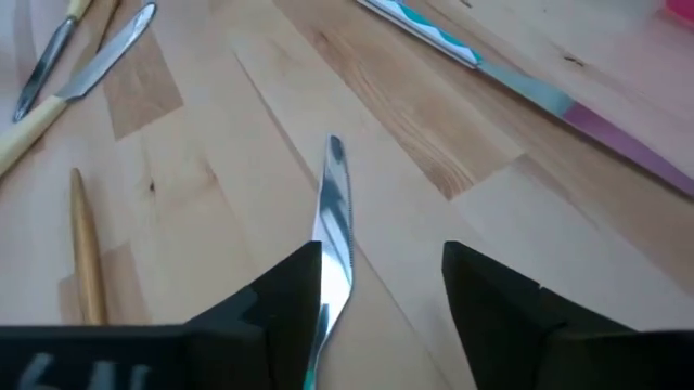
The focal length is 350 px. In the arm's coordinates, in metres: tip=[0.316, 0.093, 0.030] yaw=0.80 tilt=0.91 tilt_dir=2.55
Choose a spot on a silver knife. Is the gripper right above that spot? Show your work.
Silver knife: pixel (332, 221)
Spot straight below the gripper: (398, 288)
Offset right in the picture ~ -0.028 m
Offset up in the picture ~ 0.032 m
Picture right, in the arm's axes = (cos(yaw), sin(yaw)) = (cos(0.80), sin(0.80)) = (0.697, 0.717)
Picture up, in the arm's axes = (-sin(yaw), cos(yaw)) = (-0.717, 0.697)
Move = offset right * picture right + offset up * picture up = -0.028 * (0.697, 0.717) + 0.032 * (-0.717, 0.697) = (-0.042, 0.002) m
Goal = tip + move = (0.316, 0.093) + (-0.042, 0.002) = (0.274, 0.095) m
Length of the move = sqrt((-0.042)**2 + 0.002**2) = 0.042 m
Lined up (within 0.02 m)? 0.042 >= 0.02, so no
